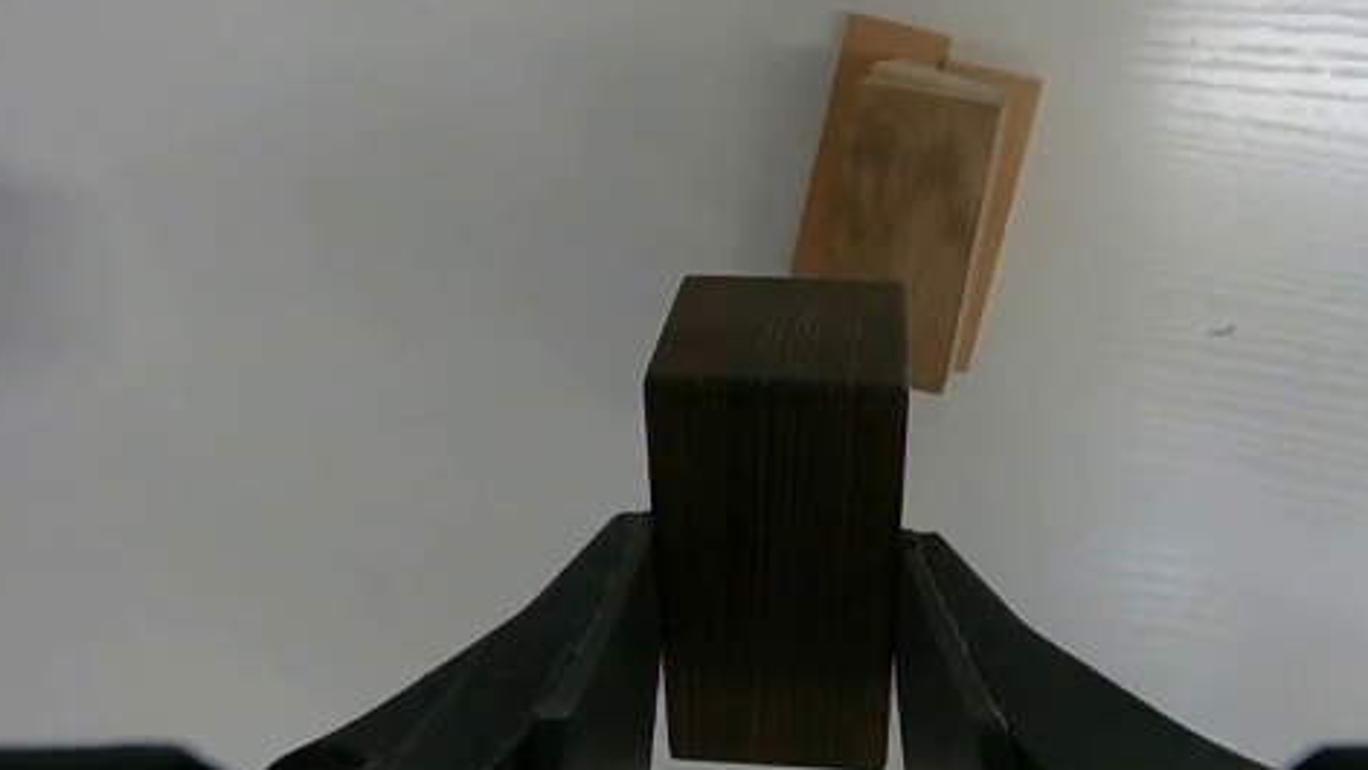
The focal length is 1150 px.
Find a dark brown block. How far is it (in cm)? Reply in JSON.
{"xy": [776, 390], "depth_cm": 12.5}
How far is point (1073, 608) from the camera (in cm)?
32.3
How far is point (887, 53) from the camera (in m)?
0.278
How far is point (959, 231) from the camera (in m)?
0.227
